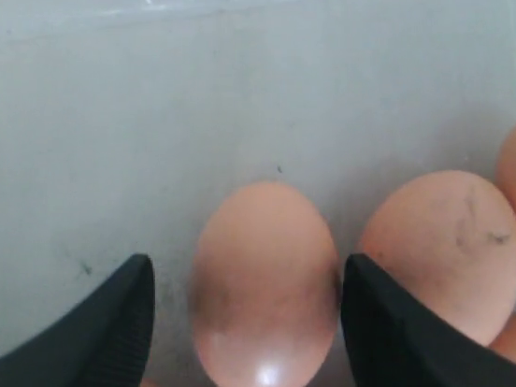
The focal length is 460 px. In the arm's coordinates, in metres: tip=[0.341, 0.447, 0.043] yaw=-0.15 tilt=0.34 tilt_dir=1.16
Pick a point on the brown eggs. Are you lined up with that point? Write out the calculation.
Brown eggs: pixel (265, 286)
Where the gripper would land: (253, 287)
Gap right in the image ≈ 0.003 m
Gap up in the image ≈ 0.002 m
Image right, in the arm's axes = (cos(yaw), sin(yaw)) = (cos(-0.15), sin(-0.15)) = (0.989, -0.149)
Image up, in the arm's axes = (-sin(yaw), cos(yaw)) = (0.149, 0.989)
Move = gap right * image right + gap up * image up = 0.003 * (0.989, -0.149) + 0.002 * (0.149, 0.989) = (0.003, 0.002) m
Goal = tip + move = (0.341, 0.447) + (0.003, 0.002) = (0.344, 0.449) m
Length of the move = sqrt(0.003^2 + 0.002^2) = 0.004 m
Lined up (within 0.02 m)? 0.004 < 0.02, so yes
